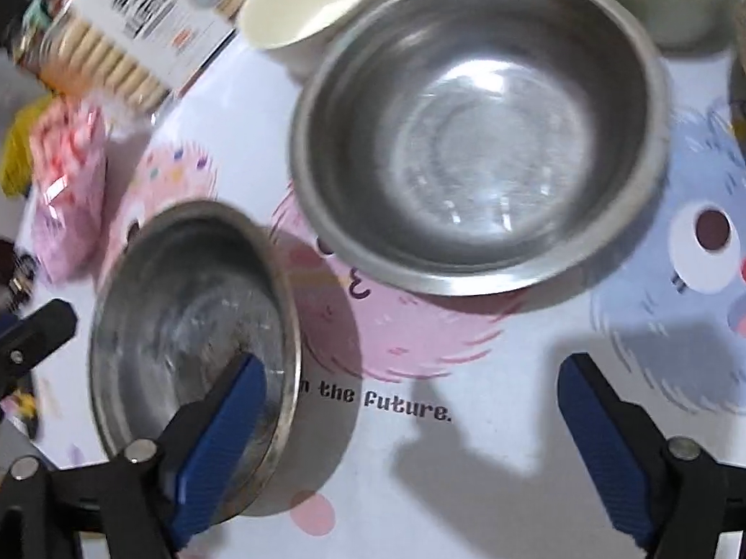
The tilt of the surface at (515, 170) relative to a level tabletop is 1°.
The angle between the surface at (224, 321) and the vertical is 86°.
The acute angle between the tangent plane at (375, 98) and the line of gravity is 32°.
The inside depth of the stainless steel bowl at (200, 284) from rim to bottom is 2.0 in.
